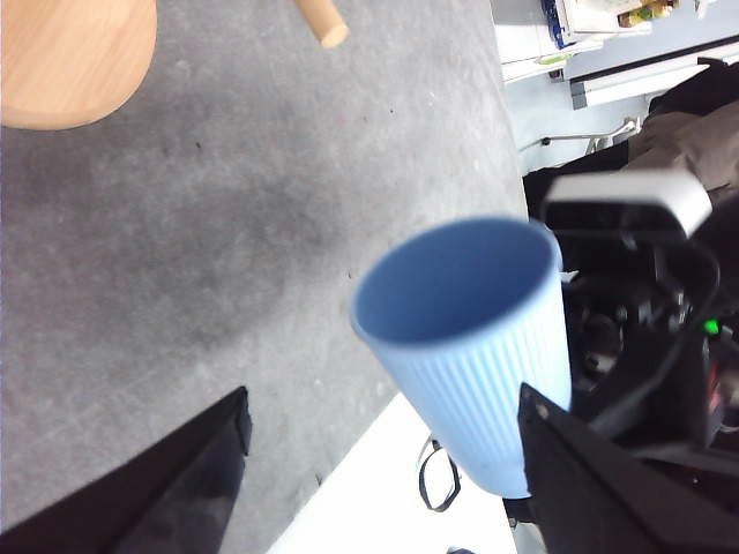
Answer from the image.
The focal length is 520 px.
Prompt: what's the real distance point <619, 440> to the grey table at <230, 231>
Response: My estimate is 9.9 in.

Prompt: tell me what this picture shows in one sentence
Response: a blue ribbed cup is seen near dark gripper fingers, with a grey tabletop and some wooden items behind it.

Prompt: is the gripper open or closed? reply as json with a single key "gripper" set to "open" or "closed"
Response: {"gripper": "open"}

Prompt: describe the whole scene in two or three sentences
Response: a wrist camera looks over a mottled grey tabletop, with a light blue ribbed cup near the dark gripper fingers at the bottom. part of a round wooden piece and the end of a wooden stick are at the top. on the right, past the table edge, there's dark equipment and some background clutter.

Prompt: Along the viewing direction, how far away is point <265, 391>?
Response: 13.9 in from the camera.

Prompt: Quick check: how far is point <80, 62> from the cup at <468, 346>?
Response: Looks like 9.2 in.

